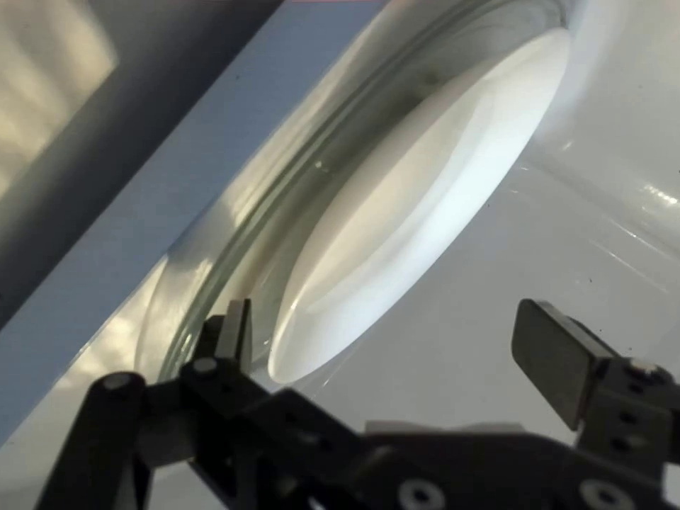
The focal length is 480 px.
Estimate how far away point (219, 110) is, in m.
0.144
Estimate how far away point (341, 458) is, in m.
0.080
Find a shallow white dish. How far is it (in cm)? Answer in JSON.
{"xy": [416, 192], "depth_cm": 24.4}
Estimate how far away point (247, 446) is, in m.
0.093
